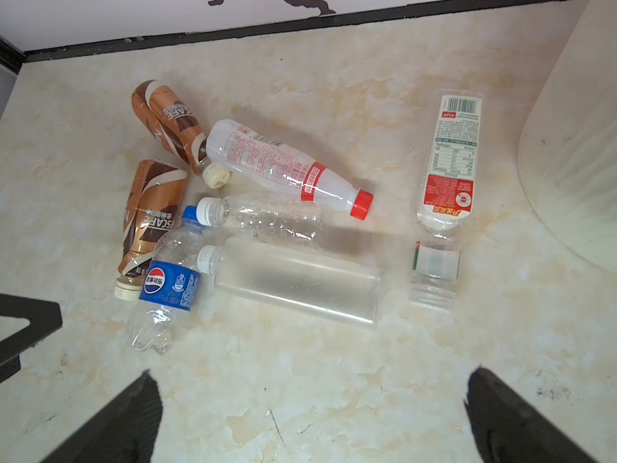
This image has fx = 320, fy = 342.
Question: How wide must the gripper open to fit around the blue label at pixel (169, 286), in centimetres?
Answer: About 5.4 centimetres across.

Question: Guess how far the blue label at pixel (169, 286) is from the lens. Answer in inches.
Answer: Its depth is about 13.5 inches.

